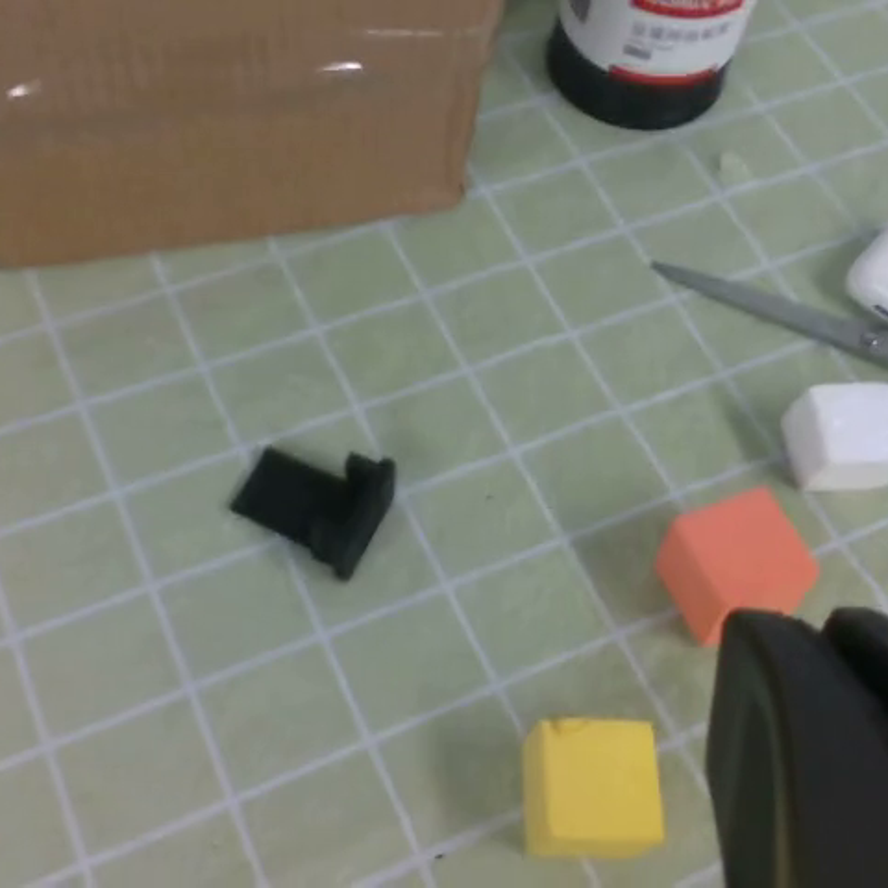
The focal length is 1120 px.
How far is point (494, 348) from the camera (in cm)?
45.2
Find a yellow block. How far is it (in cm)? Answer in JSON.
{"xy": [594, 785], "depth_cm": 33.8}
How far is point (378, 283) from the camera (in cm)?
46.3
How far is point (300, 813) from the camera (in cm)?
36.3
